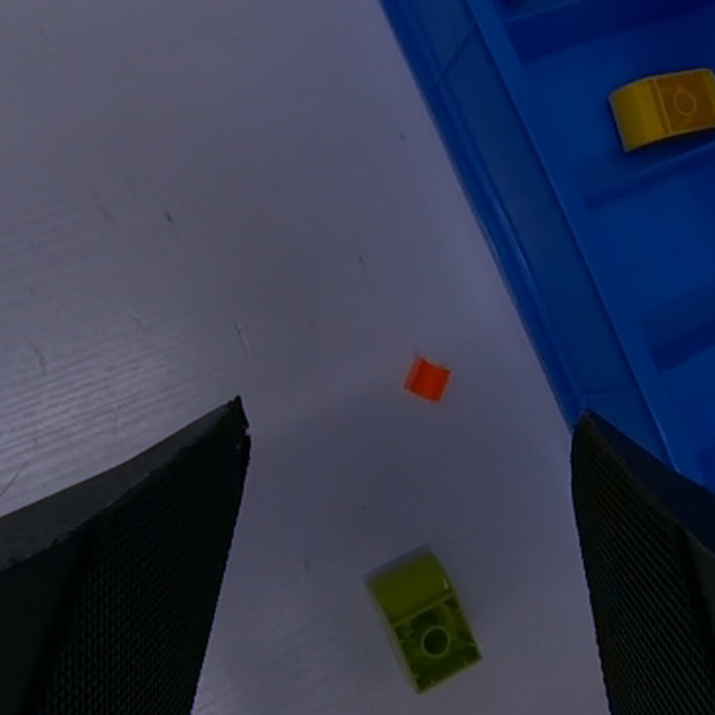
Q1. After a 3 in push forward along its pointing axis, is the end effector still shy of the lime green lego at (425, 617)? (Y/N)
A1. N

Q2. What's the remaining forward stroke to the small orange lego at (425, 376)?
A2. 5.1 in

